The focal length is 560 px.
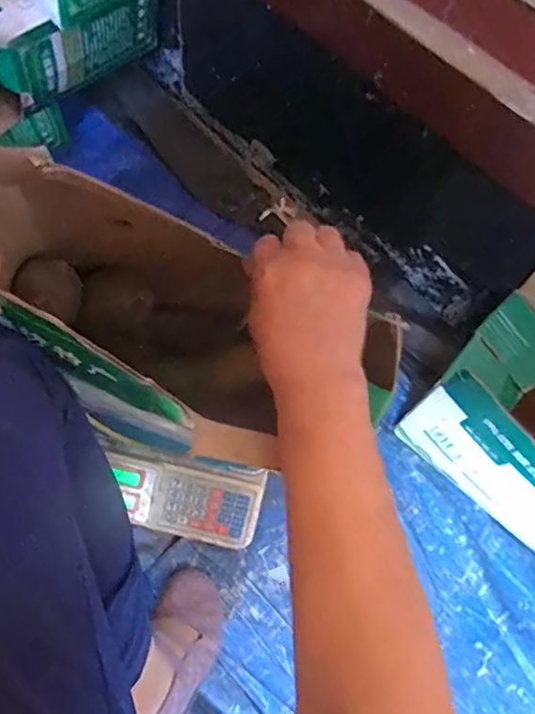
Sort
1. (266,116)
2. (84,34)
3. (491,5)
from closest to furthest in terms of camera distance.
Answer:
(491,5) < (84,34) < (266,116)

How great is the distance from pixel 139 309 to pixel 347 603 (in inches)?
15.59

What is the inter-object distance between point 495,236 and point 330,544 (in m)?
0.565

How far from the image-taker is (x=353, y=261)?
0.379 m

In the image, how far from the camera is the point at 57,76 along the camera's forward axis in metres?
0.752

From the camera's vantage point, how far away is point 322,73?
0.815 m

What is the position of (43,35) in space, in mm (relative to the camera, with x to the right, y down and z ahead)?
(-282, -403, 697)

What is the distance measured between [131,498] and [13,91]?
552mm

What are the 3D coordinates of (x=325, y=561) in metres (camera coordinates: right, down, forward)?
(0.031, 0.110, 0.303)

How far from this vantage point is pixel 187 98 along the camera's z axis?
3.116 feet

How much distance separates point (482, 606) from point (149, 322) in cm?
55.5

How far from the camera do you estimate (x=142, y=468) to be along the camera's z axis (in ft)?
2.290

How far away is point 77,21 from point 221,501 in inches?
25.01

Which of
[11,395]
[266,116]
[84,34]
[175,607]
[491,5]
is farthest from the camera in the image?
[266,116]

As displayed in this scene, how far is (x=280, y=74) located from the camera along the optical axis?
2.792 feet

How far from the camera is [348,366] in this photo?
34.8cm

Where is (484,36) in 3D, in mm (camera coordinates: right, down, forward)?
(197, -291, 532)

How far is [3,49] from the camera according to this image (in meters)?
0.674

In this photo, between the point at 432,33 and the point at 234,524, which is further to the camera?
the point at 234,524

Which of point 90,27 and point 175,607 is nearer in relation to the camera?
point 175,607

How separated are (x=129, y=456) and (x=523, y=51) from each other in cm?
58.8

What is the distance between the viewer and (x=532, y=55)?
1.706 ft

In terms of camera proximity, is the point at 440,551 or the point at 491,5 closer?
the point at 491,5
